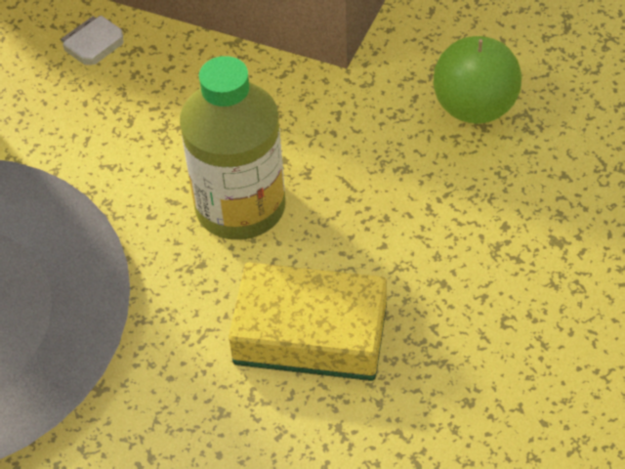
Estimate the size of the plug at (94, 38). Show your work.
True size ≈ 4.1 cm
Opposite edges: (72, 55), (115, 24)
Apparent size = √((115 − 72)² + (55 − 24)²) = 53 px
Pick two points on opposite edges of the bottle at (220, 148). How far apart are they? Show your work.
True size ≈ 6.1 cm
Opposite edges: (184, 152), (280, 143)
Apparent size = √((280 − 184)² + (152 − 143)²) = 96 px
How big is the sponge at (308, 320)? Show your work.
True size ≈ 9.1 cm
Opposite edges: (234, 312), (382, 329)
Apparent size = √((382 − 234)² + (329 − 312)²) = 149 px
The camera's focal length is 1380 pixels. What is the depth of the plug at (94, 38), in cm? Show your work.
Depth = focal length × true size ÷ apparent size = 1380 × 4.1 ÷ 53 = 106.8 cm
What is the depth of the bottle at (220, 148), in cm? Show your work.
Depth = focal length × true size ÷ apparent size = 1380 × 6.1 ÷ 96 = 87.7 cm
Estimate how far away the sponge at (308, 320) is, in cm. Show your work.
Depth = focal length × true size ÷ apparent size = 1380 × 9.1 ÷ 149 = 84.3 cm
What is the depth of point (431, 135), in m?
0.969
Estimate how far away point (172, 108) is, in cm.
99.3
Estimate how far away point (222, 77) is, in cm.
83.5
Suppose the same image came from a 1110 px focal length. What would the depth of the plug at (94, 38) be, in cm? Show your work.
Depth = focal length × true size ÷ apparent size = 1110 × 4.1 ÷ 53 = 85.9 cm
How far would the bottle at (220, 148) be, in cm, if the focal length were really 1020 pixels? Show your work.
Depth = focal length × true size ÷ apparent size = 1020 × 6.1 ÷ 96 = 64.8 cm
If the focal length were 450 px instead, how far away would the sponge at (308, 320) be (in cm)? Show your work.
Depth = focal length × true size ÷ apparent size = 450 × 9.1 ÷ 149 = 27.5 cm
